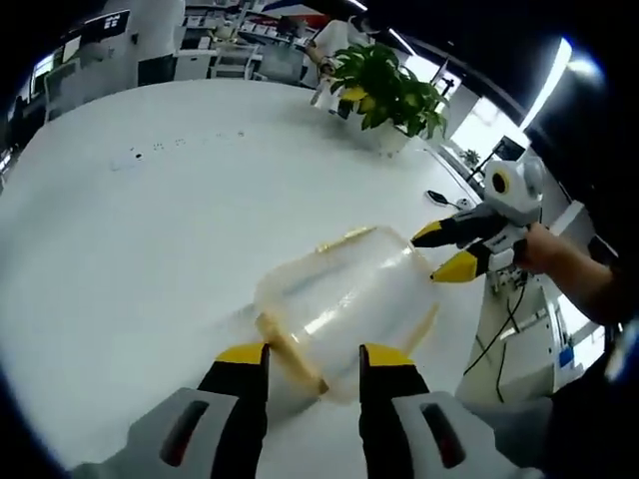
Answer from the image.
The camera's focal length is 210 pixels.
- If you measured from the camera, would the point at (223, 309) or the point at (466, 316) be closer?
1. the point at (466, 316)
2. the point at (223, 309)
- 2
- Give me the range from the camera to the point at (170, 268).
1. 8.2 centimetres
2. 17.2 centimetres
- 2
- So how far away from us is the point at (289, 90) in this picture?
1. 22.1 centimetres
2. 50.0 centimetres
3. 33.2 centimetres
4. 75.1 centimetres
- 4
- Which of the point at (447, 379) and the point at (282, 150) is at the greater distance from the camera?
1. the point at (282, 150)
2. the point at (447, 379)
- 1
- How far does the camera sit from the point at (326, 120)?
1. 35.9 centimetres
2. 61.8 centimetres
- 2
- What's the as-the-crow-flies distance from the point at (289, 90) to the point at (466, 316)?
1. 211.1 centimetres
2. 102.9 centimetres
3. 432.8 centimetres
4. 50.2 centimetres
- 2
